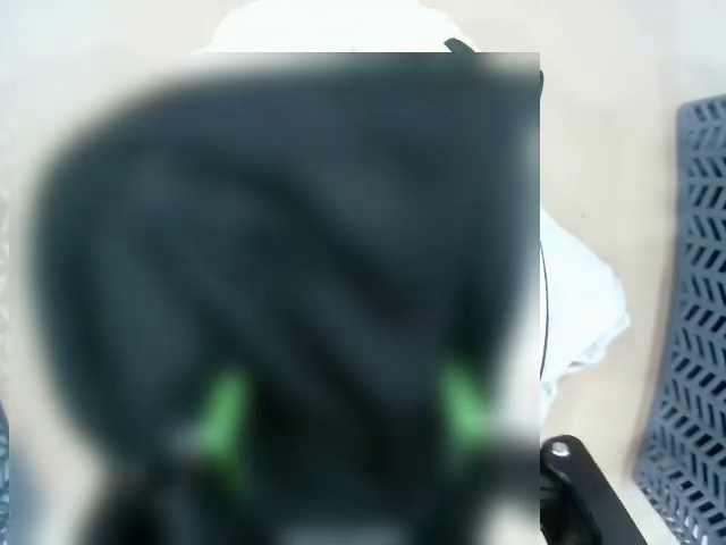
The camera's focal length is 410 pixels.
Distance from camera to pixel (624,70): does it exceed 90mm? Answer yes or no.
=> Yes
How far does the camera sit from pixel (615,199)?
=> Pixel (615,199) has a depth from the camera of 19.5cm.
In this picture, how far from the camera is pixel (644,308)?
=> In camera coordinates, pixel (644,308) has a depth of 21.0cm.
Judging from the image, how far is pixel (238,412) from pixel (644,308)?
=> Between pixel (238,412) and pixel (644,308), the distance is 23.4cm.
